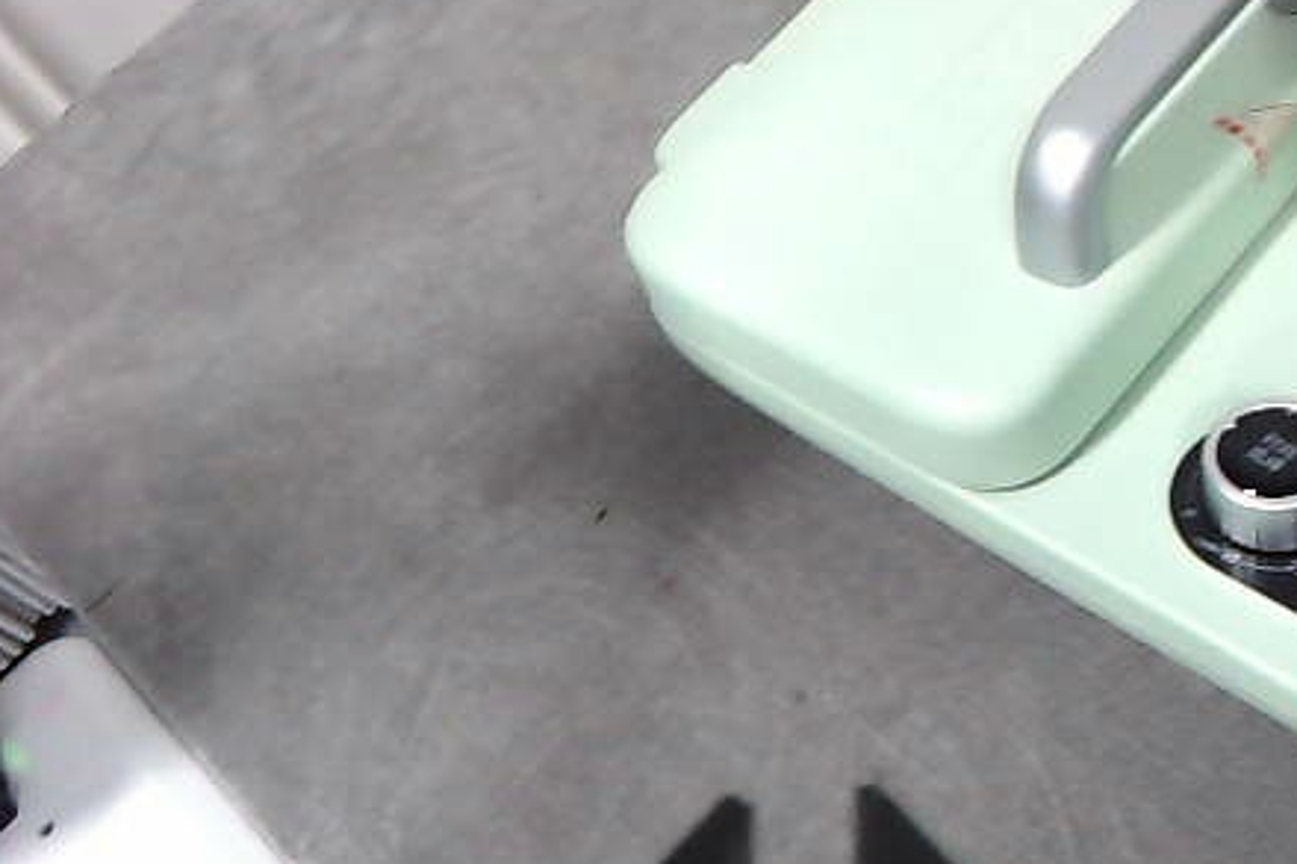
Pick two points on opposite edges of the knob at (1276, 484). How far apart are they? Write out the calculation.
Real size ≈ 3.6 cm
Edge pixels: (1276, 405), (1276, 552)
Size in pixels = 552 - 405 = 147 px
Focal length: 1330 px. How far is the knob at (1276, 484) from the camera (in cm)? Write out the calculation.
Distance = focal length × real size / size in pixels = 1330 × 3.6 / 147 = 32.6 cm
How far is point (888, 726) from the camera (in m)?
0.40
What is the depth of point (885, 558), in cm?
42.6
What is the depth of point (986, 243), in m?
0.36
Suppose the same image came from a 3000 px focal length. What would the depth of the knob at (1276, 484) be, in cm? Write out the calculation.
Distance = focal length × real size / size in pixels = 3000 × 3.6 / 147 = 73.5 cm
